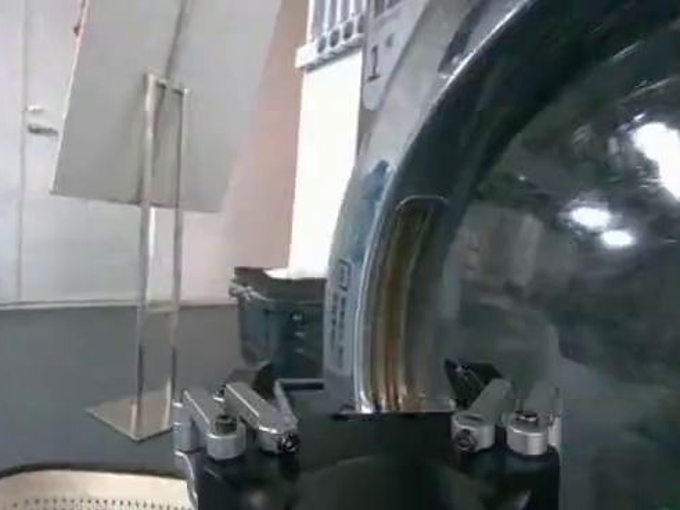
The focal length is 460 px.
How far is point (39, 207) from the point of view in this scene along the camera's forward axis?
2.630 metres

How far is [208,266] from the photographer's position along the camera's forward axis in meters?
3.001

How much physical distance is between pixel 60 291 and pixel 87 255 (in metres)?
0.261

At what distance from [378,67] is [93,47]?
0.993 metres

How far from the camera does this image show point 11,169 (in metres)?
2.549

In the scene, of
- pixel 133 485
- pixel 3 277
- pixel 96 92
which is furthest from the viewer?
pixel 3 277

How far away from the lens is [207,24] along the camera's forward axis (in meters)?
1.300

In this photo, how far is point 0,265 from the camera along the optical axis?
2.552 m

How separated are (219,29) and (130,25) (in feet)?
0.855

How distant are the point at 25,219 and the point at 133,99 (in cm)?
187.5

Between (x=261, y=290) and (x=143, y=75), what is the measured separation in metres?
0.697

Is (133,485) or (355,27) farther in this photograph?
(355,27)

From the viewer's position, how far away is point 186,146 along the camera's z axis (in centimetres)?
135.6

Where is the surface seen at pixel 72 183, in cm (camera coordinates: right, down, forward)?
(-68.1, -18.1, 116.7)

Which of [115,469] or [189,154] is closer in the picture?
[115,469]

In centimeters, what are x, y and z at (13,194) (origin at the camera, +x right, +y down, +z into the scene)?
(-183.2, -33.6, 256.0)

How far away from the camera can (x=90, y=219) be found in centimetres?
278.2

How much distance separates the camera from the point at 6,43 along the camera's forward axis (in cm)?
249.4

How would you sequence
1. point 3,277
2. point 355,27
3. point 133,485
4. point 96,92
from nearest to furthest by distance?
1. point 133,485
2. point 96,92
3. point 355,27
4. point 3,277

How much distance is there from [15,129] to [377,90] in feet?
9.358

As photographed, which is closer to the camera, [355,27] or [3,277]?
[355,27]

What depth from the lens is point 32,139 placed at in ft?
8.505

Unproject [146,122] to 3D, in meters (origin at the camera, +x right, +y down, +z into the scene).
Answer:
(-0.519, -0.353, 1.232)
